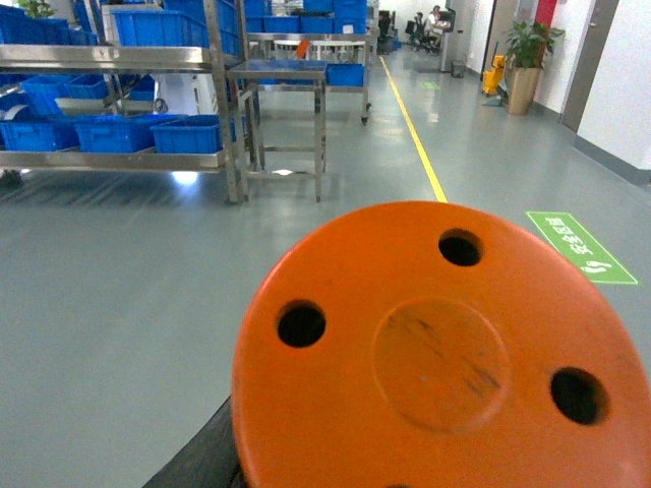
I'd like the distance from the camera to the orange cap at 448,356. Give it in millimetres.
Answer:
73 mm
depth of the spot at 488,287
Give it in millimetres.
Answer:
80 mm
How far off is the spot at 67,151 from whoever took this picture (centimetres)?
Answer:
231.7 cm
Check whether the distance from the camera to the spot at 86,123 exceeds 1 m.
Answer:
yes
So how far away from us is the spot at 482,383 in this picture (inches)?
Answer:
2.8 in
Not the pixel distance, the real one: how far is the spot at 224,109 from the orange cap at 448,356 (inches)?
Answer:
95.7 in
